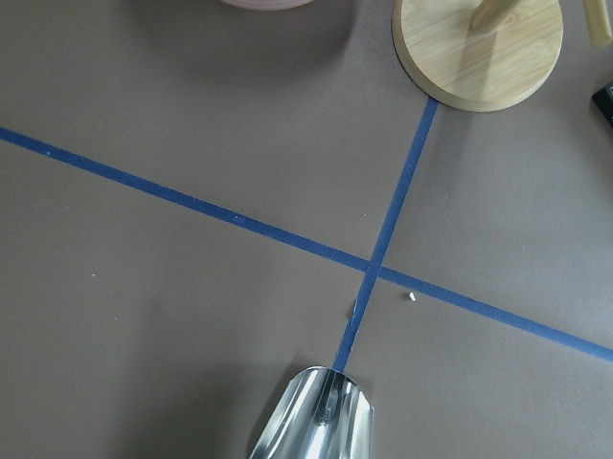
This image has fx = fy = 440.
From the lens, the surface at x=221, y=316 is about 14.2 in away.
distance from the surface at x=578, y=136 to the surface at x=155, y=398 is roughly 16.6 in
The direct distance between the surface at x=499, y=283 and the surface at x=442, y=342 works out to 2.8 in.
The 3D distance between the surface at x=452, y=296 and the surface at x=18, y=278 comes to 14.0 in.
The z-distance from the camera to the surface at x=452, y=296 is 14.7 in.
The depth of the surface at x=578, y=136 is 15.3 in.
